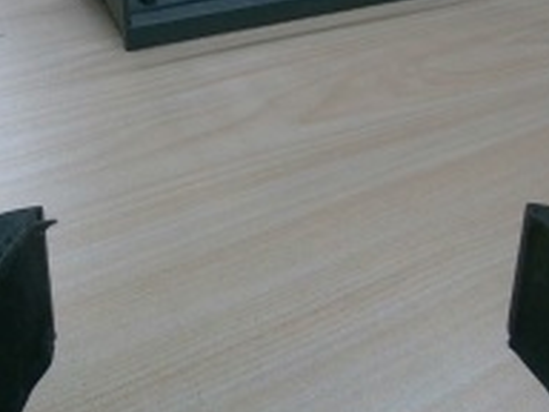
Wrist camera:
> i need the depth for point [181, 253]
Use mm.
229 mm
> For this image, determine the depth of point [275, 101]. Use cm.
32.0 cm
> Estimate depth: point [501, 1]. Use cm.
45.0 cm
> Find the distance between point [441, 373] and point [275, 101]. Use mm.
170 mm
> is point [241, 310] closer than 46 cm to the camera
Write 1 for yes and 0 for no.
1
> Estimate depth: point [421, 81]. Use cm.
34.8 cm
